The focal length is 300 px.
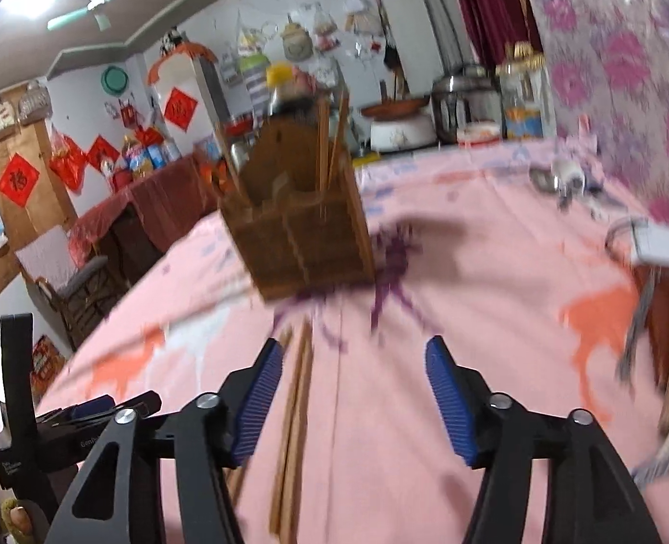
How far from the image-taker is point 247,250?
32.6cm

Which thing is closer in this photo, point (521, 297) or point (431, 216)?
point (521, 297)

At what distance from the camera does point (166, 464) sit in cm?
18.9

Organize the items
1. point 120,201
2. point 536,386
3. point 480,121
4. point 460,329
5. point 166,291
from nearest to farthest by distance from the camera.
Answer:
point 536,386, point 460,329, point 166,291, point 480,121, point 120,201

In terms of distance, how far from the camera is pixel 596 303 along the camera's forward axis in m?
0.182

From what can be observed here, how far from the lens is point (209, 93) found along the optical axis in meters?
2.095

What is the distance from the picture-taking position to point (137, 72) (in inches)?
83.34

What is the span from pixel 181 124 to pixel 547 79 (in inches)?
106.32

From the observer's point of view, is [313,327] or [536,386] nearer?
[536,386]

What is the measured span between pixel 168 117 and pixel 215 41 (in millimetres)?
852

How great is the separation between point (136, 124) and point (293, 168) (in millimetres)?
3182

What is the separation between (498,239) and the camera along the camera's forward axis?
0.309 meters

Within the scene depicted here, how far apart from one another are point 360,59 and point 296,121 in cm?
230.0

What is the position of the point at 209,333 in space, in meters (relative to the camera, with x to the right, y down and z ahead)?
(-0.156, 0.076, 0.339)

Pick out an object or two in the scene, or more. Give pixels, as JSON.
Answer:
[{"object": "cable", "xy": [662, 244]}]

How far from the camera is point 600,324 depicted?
0.166 meters

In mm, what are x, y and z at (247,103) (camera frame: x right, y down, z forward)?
(-822, -1528, 2299)

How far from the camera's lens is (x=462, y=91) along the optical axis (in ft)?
2.343
